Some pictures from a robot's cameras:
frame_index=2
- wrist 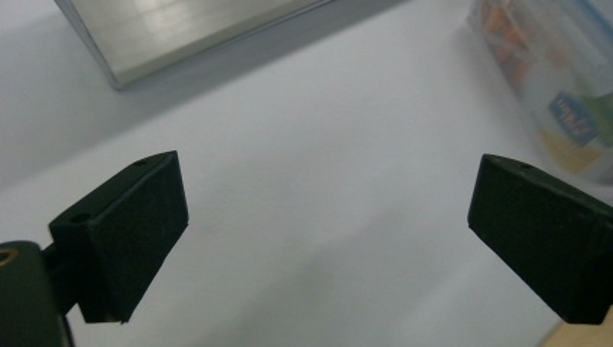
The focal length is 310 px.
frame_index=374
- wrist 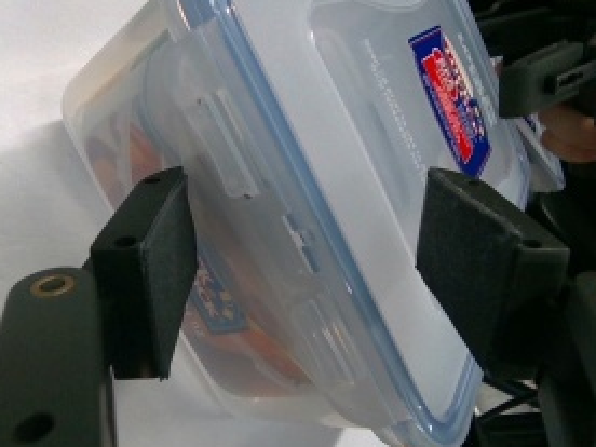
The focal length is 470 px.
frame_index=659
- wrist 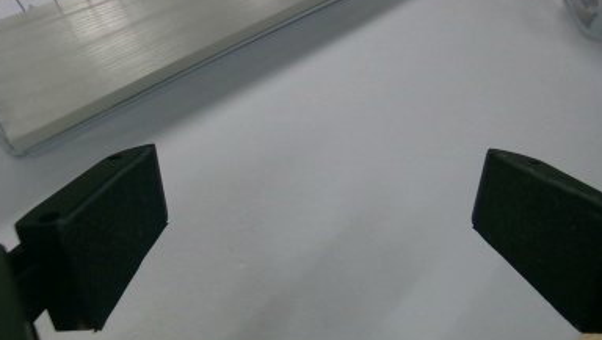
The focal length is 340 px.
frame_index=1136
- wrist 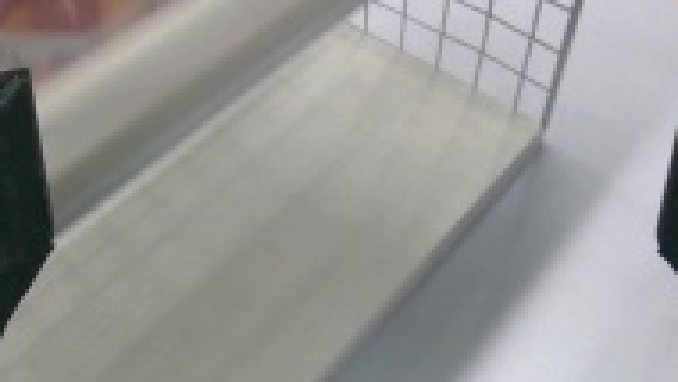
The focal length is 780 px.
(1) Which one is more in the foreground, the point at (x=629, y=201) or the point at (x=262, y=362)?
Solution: the point at (x=262, y=362)
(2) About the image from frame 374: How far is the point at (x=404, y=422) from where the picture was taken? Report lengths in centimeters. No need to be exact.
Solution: around 10 cm
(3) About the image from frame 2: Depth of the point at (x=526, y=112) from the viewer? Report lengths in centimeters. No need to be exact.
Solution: around 20 cm
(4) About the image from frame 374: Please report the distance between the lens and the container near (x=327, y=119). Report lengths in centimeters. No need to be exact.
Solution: around 10 cm
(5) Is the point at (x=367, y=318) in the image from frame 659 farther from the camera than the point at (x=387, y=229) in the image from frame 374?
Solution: yes
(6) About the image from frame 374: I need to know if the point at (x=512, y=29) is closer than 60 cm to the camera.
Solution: yes
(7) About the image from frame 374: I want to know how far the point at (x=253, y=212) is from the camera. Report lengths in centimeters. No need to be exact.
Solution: around 9 cm
